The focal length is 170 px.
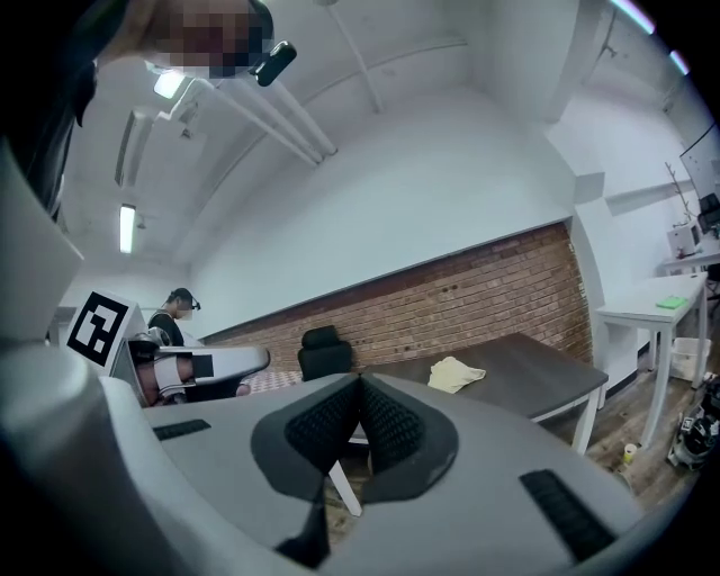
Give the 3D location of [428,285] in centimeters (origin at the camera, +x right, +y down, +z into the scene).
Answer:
(47.8, -3.9, 116.2)

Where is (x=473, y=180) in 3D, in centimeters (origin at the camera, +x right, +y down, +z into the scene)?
(77.1, -75.7, 92.2)

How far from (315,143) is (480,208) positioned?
1574 mm

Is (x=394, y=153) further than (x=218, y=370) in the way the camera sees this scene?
Yes

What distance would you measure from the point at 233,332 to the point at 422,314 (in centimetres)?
258.6

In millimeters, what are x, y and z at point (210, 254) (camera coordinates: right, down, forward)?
(-2590, -621, 2347)

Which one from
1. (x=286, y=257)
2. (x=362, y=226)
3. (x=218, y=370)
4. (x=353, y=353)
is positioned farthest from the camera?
(x=286, y=257)

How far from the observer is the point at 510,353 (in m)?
0.690

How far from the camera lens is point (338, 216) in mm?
1330

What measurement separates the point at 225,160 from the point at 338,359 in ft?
8.540

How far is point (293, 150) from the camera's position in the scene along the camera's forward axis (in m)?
1.208

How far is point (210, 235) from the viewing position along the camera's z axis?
2.386 metres

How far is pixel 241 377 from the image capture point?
0.424 feet

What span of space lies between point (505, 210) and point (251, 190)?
2762 millimetres

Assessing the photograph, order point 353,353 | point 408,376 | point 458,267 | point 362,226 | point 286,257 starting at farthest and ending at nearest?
1. point 286,257
2. point 353,353
3. point 362,226
4. point 458,267
5. point 408,376

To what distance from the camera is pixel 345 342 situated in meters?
1.327

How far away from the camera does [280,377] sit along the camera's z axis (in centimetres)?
148.6

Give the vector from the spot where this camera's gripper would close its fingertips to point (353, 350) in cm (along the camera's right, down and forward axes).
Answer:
(-5.1, 44.5, 126.1)

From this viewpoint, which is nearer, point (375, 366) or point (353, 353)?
point (375, 366)

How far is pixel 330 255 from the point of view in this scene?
1.342 meters

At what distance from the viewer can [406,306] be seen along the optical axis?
1.217 meters

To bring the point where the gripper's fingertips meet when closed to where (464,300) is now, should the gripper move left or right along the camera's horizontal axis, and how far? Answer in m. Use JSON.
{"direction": "right", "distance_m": 0.713}

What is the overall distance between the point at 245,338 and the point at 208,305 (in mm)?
1156

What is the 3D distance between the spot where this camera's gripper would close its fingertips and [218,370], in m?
0.113

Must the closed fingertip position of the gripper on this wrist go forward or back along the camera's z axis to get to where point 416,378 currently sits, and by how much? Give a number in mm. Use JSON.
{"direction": "forward", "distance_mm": 735}

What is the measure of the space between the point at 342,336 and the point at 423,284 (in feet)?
2.581

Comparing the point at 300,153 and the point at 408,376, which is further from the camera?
the point at 300,153
